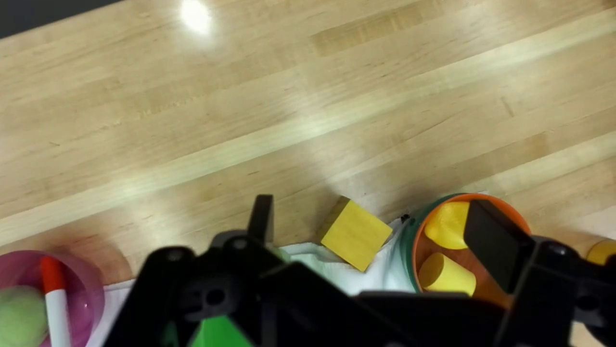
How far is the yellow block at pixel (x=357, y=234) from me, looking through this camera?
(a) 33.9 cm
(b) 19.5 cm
a

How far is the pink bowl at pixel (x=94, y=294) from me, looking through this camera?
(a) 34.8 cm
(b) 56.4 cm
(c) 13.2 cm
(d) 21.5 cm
a

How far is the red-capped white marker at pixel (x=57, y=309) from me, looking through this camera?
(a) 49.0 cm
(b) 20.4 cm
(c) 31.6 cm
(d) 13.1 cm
c

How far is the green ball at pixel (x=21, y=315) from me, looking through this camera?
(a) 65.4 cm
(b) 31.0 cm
b

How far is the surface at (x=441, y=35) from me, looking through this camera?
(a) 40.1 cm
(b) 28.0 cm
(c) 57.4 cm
a

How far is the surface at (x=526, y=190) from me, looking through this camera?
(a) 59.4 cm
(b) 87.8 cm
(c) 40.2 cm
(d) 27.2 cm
c

